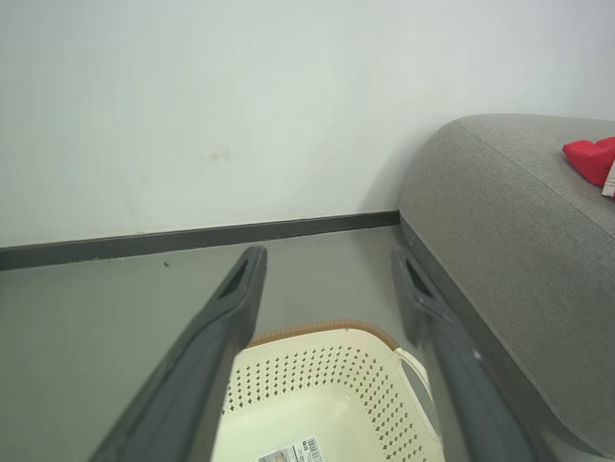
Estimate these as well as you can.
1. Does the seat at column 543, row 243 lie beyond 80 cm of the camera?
nope
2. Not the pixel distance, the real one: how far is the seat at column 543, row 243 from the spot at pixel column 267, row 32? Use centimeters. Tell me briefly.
roughly 47.5 cm
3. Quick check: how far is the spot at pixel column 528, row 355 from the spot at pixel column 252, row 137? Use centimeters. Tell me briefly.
Straight line: 54.3 cm.
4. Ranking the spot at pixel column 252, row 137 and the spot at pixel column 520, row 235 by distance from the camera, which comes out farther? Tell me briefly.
Looks like the spot at pixel column 252, row 137.
